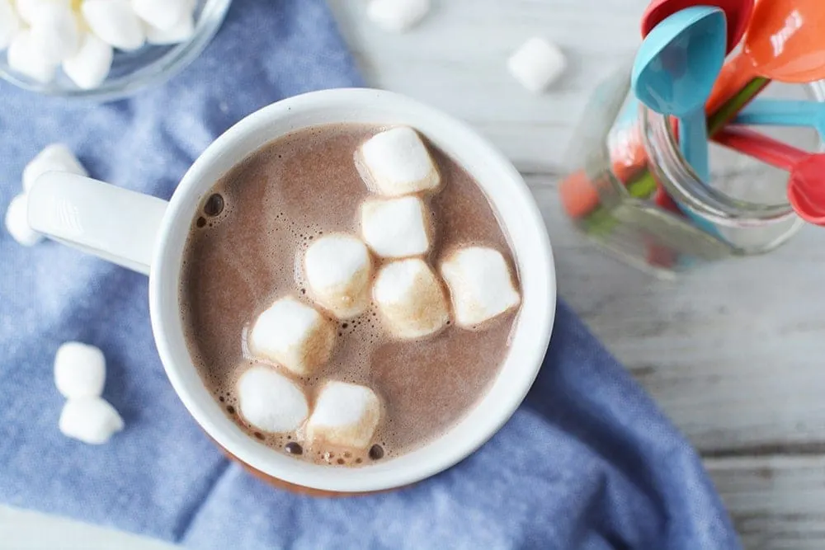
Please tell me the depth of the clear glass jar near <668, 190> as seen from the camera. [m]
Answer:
0.309 meters or so.
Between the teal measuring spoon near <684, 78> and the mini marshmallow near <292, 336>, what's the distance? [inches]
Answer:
Roughly 4.0 inches in a straight line.
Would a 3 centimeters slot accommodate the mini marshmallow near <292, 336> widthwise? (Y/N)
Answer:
Y
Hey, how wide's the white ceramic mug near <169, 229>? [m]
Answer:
0.086 meters wide.
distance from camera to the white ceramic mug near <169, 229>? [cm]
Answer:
Close to 29.6 centimeters.
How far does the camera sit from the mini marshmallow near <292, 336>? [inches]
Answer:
Depth: 11.8 inches.
